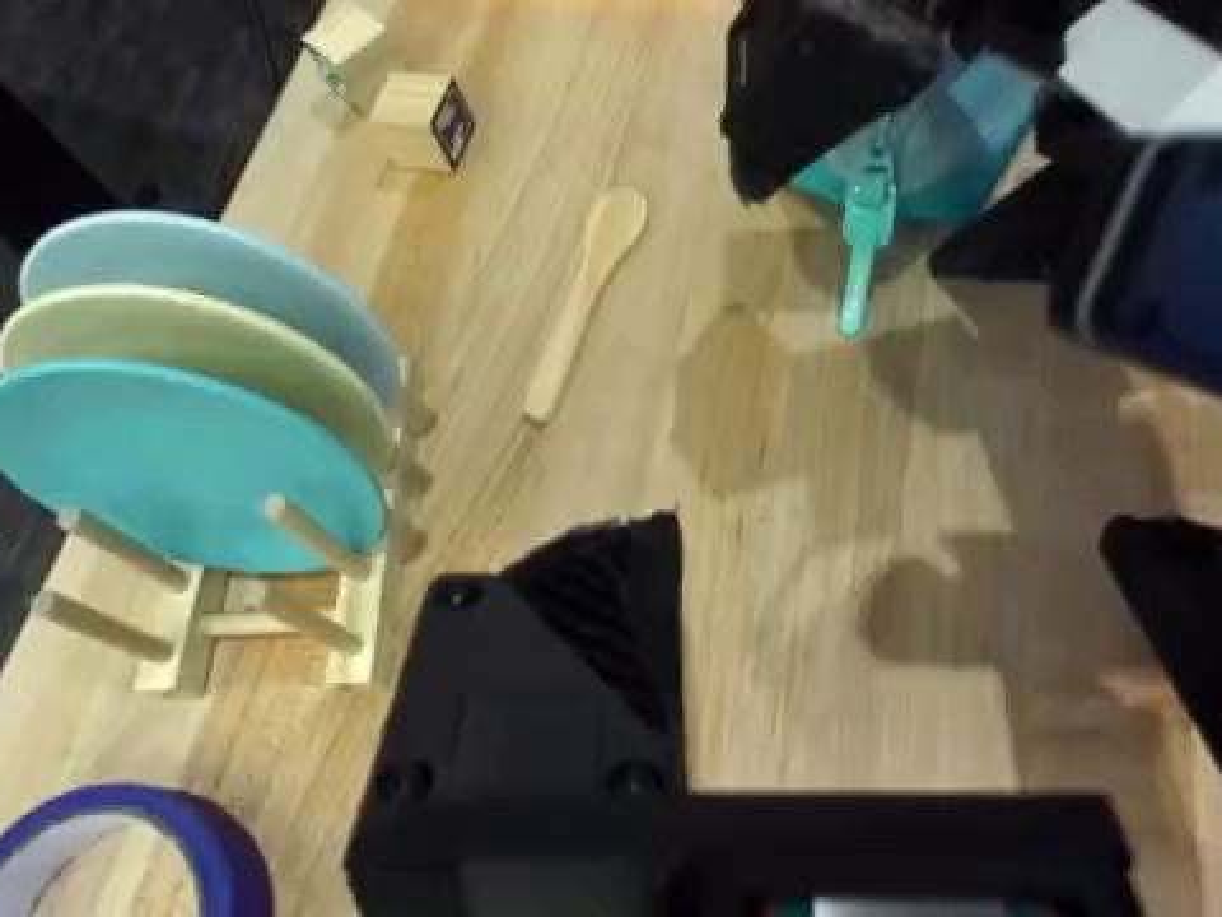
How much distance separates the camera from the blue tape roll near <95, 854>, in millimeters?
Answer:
The range from the camera to the blue tape roll near <95, 854> is 307 mm.
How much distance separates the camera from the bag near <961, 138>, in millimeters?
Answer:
The range from the camera to the bag near <961, 138> is 327 mm.
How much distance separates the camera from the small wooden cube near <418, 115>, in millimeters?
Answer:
The range from the camera to the small wooden cube near <418, 115> is 392 mm.
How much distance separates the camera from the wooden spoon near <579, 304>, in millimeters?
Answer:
The range from the camera to the wooden spoon near <579, 304> is 371 mm.
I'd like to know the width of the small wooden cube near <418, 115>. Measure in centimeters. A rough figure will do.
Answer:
The real-world width of the small wooden cube near <418, 115> is close to 4 cm.
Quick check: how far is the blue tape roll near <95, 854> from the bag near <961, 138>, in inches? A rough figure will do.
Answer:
A string stretched from the blue tape roll near <95, 854> to the bag near <961, 138> would measure 15 in.
